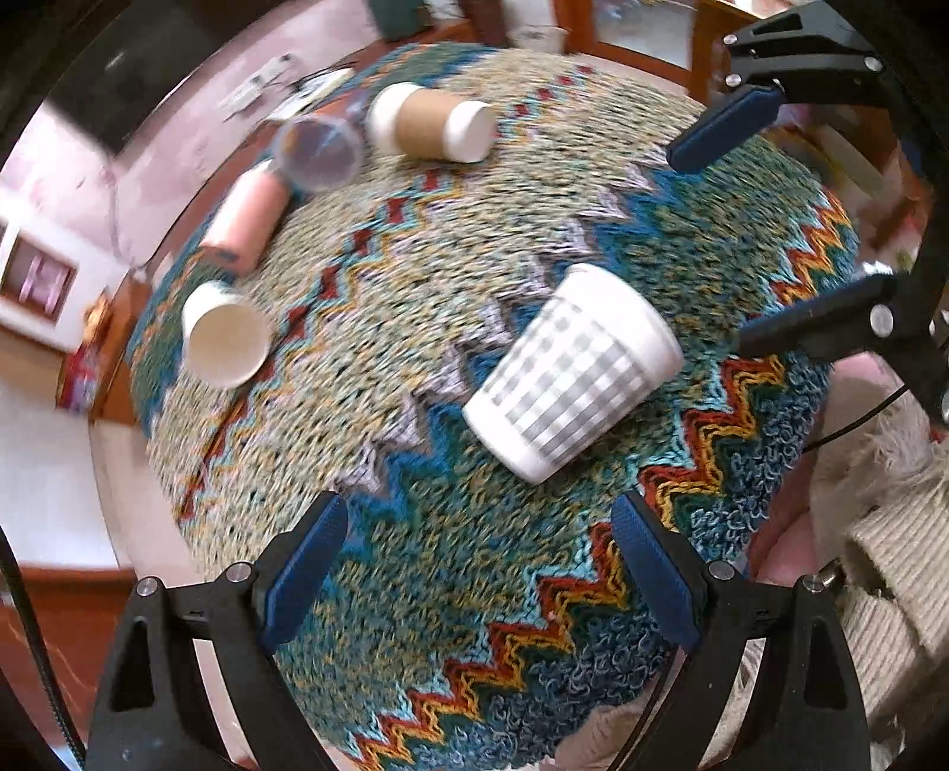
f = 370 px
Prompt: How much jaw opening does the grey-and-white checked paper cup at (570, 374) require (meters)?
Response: Roughly 0.057 meters.

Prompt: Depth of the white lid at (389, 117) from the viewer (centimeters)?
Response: Roughly 21.9 centimeters.

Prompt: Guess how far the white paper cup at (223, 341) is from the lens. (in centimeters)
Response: Roughly 22.5 centimeters.

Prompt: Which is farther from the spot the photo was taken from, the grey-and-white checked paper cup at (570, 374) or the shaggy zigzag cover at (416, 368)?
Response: The shaggy zigzag cover.

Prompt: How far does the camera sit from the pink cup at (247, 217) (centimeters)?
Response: Roughly 25.7 centimeters.

